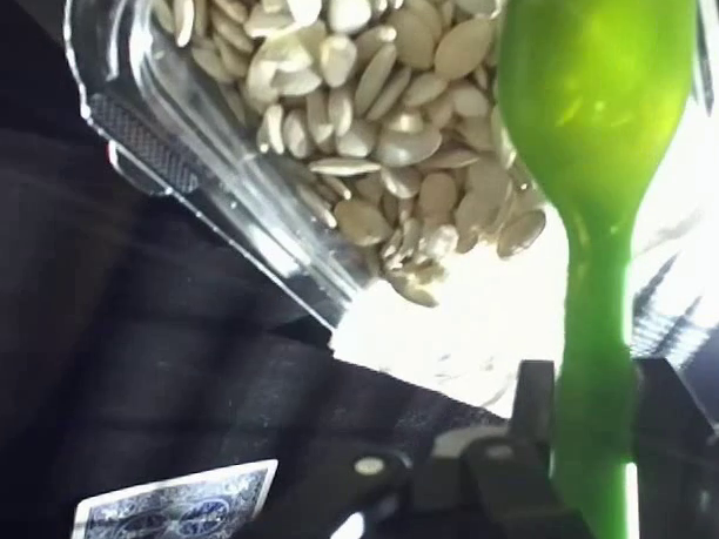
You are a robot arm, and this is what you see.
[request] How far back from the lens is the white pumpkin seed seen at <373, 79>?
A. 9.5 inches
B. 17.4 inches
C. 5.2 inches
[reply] A
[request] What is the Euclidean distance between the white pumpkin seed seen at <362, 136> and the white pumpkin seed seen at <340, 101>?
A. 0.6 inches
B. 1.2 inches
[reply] A
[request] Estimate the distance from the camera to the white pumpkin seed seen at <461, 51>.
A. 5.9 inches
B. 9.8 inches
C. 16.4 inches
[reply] B
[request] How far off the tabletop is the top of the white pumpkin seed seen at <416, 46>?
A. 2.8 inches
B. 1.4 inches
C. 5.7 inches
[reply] B
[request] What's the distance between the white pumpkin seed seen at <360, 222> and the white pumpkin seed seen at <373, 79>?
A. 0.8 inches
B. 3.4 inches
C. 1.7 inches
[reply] C
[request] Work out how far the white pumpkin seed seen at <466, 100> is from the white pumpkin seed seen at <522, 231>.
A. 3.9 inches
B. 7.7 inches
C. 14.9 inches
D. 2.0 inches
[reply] D
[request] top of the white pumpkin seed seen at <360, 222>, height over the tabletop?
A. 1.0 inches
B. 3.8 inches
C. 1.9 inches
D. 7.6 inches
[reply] C
